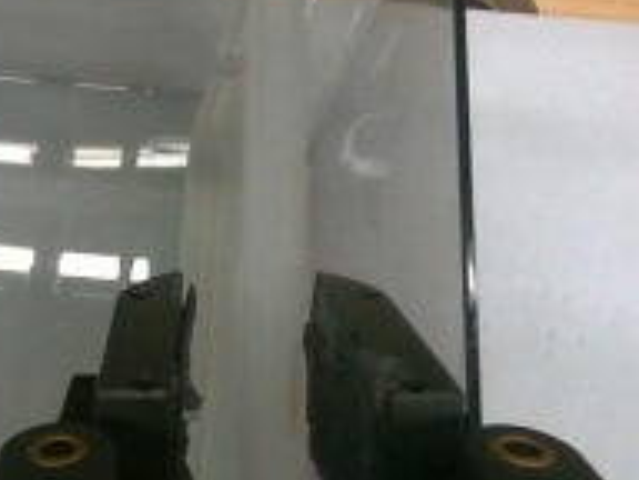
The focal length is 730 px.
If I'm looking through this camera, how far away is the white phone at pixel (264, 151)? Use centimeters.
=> 12.6 cm.
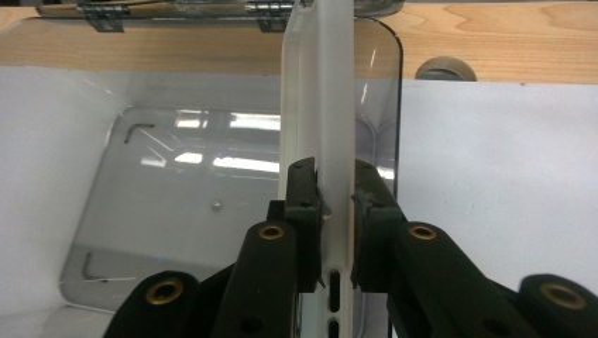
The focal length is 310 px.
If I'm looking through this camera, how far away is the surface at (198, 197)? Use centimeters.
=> 23.5 cm.
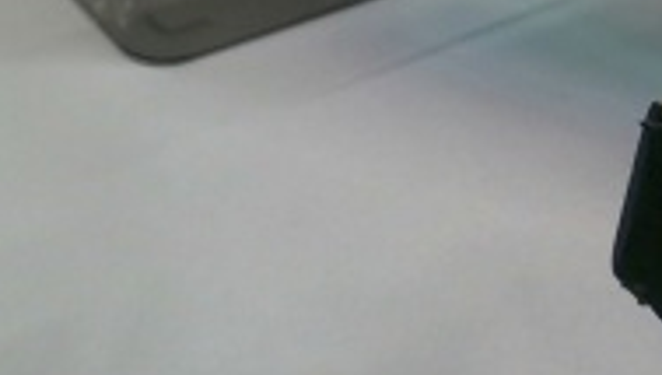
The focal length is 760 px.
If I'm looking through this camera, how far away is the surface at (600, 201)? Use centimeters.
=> 26.4 cm.
